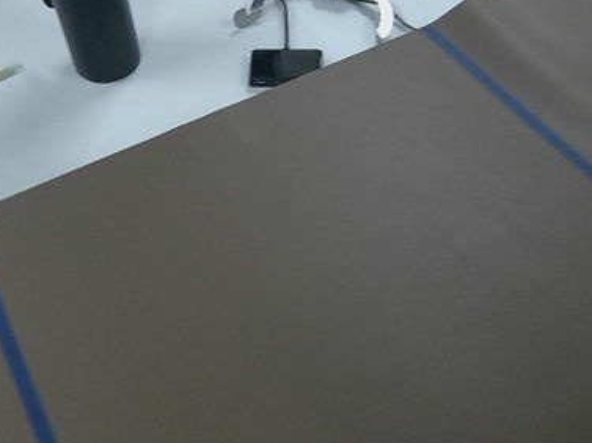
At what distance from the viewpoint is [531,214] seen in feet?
1.650

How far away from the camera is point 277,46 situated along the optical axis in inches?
30.01

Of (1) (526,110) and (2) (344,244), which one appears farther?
(1) (526,110)

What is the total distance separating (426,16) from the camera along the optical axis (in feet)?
2.597

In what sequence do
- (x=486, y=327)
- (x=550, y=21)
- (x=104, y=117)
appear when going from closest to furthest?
(x=486, y=327), (x=550, y=21), (x=104, y=117)

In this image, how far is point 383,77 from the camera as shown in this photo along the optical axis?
0.584 metres

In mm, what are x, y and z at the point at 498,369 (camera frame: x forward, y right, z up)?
(435, 117, -86)

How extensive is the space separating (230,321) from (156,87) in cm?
35.1

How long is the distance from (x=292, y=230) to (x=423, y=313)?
0.336 ft

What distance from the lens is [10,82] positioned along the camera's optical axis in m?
0.731

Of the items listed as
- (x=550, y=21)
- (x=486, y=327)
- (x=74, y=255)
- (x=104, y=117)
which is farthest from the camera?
(x=104, y=117)

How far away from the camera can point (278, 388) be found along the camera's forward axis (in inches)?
16.82

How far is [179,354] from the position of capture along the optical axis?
1.444 ft

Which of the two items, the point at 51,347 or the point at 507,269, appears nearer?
the point at 51,347

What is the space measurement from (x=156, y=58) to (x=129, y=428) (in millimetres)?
448

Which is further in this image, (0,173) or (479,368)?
(0,173)

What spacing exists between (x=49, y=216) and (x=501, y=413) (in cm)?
32.1

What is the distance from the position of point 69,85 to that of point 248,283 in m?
0.372

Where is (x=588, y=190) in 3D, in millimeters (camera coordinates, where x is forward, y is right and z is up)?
(515, 199, 21)

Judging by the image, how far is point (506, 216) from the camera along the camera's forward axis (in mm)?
502

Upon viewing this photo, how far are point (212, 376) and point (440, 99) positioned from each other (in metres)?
0.280

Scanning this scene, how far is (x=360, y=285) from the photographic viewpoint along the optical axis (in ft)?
1.539

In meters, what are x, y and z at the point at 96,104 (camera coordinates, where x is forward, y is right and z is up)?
(0.712, -0.198, 0.116)
